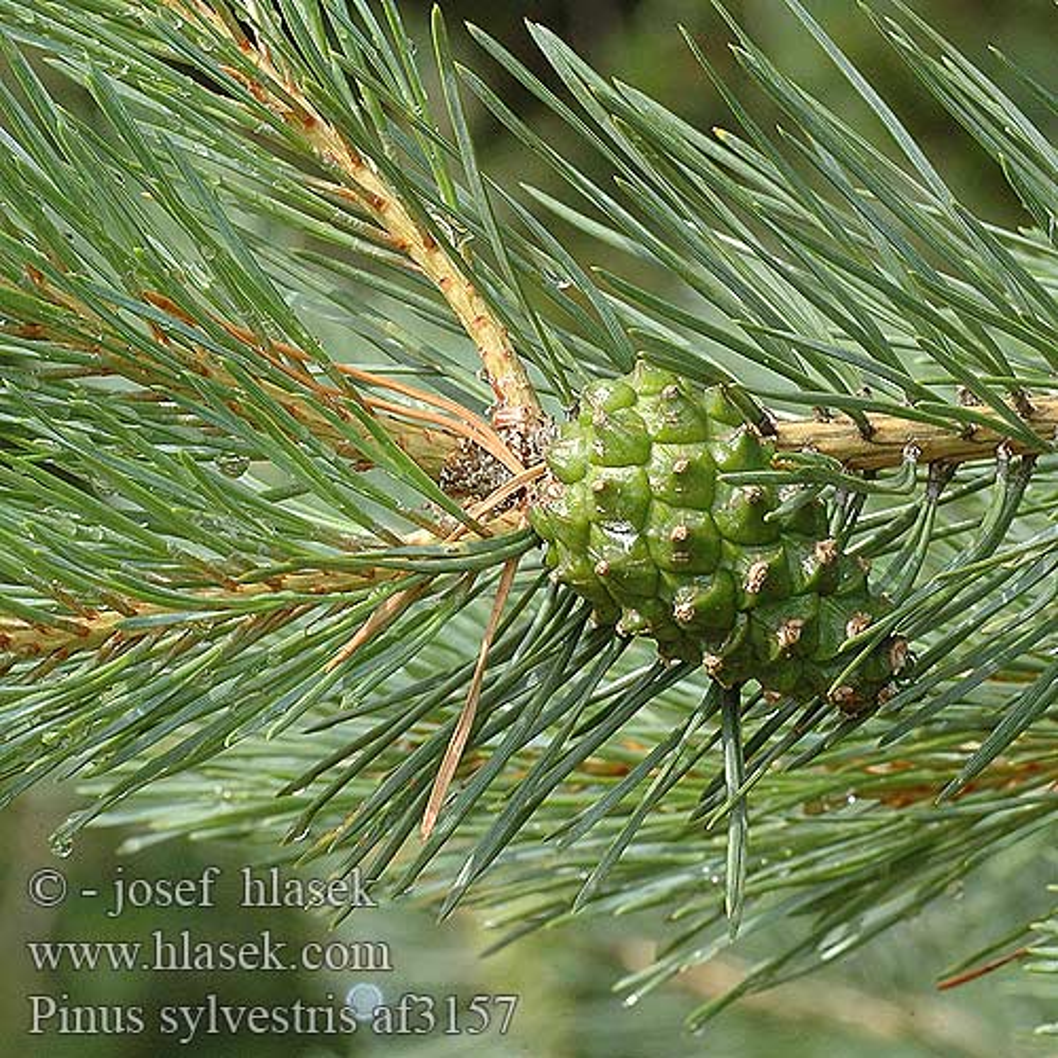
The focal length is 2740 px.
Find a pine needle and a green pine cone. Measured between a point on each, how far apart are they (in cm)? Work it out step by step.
Pine needle: at (468, 705), depth ≈ 29.0 cm
Green pine cone: at (705, 544), depth ≈ 27.7 cm
Difference in the image plane ≈ 3.0 cm
Depth difference = 29.0 − 27.7 = 1.3 cm
Total distance = √(difference in the image plane² + depth difference²) = √(3.0² + 1.3²) = 3.3 cm
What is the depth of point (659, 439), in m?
0.278
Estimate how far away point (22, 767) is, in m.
0.279
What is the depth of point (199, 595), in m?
0.278
